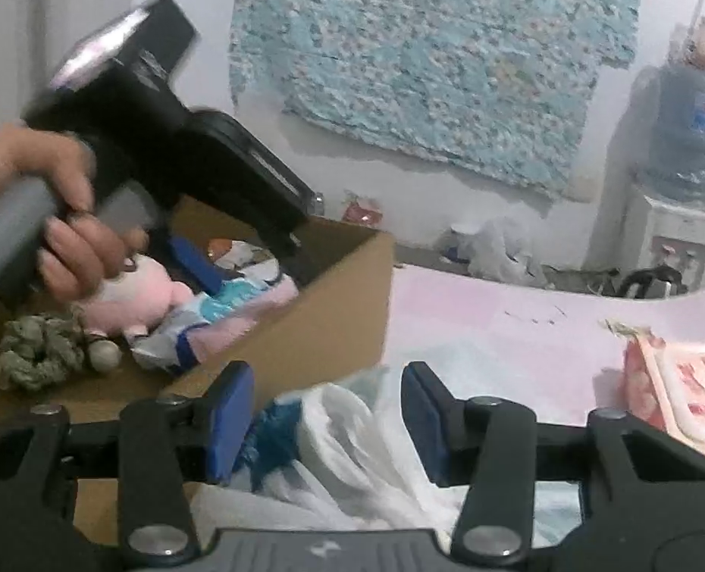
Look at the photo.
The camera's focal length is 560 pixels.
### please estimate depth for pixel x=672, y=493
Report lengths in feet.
0.2

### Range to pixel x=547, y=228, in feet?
6.1

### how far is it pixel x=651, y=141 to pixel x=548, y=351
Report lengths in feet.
4.4

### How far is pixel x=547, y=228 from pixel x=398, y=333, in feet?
4.8

